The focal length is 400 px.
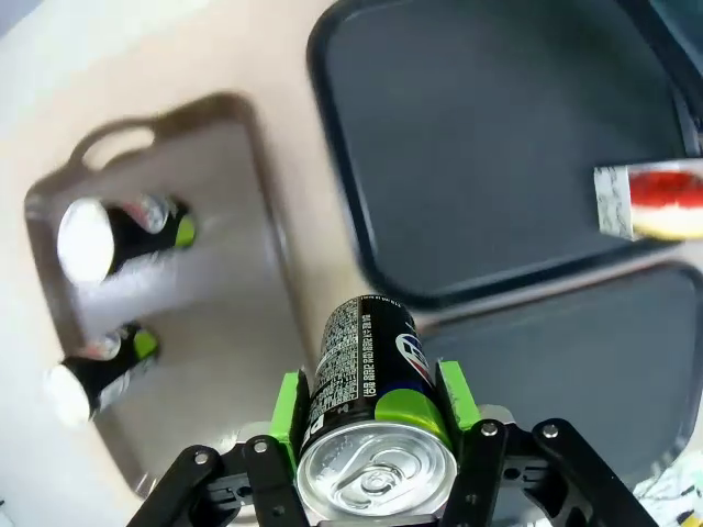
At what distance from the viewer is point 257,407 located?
14.15 inches

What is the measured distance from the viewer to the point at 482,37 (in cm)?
26.8

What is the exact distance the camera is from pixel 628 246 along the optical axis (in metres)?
0.30

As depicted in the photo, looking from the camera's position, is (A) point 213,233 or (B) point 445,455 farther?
(A) point 213,233

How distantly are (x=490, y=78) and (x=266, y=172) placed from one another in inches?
7.75

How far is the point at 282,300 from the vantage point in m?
0.33

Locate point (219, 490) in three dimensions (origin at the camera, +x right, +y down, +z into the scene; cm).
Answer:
(-3.7, 5.4, 9.0)

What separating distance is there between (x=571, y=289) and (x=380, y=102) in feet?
0.74

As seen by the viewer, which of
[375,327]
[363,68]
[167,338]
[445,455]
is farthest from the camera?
[167,338]

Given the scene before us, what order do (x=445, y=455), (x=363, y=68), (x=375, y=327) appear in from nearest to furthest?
(x=445, y=455) < (x=375, y=327) < (x=363, y=68)

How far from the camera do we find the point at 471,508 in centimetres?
7.2

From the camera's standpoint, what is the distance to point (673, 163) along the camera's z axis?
27.5 cm

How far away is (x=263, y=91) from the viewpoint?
291 mm

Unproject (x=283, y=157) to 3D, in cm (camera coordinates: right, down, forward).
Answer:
(-6.1, -10.2, 30.4)

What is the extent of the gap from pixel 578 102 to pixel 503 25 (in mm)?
89

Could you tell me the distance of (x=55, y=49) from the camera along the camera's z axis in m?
0.28

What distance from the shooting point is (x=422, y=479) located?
105mm

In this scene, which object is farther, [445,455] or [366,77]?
[366,77]

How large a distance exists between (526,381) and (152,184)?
1.259ft

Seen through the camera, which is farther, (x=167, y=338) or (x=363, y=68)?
(x=167, y=338)

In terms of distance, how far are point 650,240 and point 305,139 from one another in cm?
32.0

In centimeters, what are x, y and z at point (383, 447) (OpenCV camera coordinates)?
(0.7, 4.5, 10.2)

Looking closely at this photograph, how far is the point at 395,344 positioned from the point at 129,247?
187 mm
